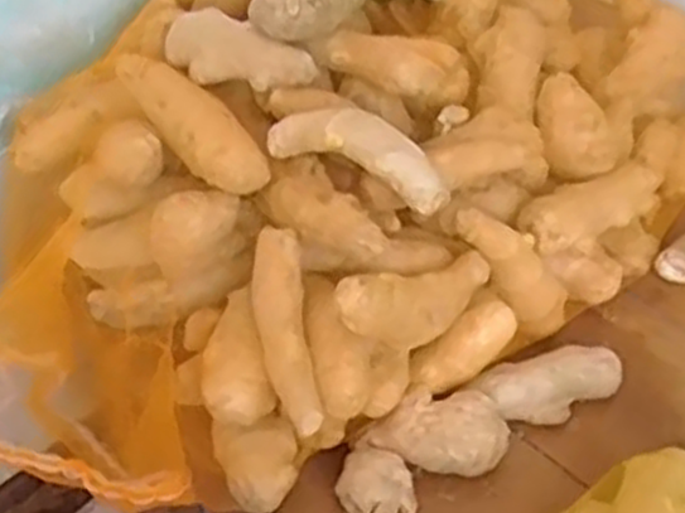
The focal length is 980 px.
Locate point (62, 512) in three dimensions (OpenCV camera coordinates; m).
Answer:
(-0.255, 0.233, 0.873)

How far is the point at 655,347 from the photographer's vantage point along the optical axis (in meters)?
0.537

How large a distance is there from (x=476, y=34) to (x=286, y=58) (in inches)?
5.27

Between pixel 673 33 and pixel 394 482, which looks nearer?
pixel 394 482

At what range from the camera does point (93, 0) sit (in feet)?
1.892

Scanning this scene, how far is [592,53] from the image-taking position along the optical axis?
2.074ft

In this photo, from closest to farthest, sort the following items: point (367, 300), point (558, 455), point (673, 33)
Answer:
1. point (367, 300)
2. point (558, 455)
3. point (673, 33)

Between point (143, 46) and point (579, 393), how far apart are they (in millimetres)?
294

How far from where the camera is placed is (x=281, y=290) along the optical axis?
0.450m

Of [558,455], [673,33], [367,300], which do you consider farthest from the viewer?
[673,33]

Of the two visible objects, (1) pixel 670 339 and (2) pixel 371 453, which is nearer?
(2) pixel 371 453

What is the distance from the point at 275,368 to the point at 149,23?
214mm

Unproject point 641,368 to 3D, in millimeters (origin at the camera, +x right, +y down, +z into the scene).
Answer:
(158, 60, 527)

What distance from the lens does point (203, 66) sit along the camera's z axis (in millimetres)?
498

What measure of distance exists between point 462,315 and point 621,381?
0.313 ft

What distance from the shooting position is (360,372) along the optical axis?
44.4cm

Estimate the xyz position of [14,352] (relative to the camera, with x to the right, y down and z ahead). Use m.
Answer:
(-0.178, 0.052, 0.520)

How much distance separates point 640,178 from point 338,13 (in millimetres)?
191

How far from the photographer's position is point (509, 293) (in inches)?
19.98

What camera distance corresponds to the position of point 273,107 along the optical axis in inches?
19.64

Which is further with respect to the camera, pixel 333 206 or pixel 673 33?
pixel 673 33

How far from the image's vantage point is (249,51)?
0.484 meters

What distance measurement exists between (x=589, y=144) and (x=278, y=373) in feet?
0.724
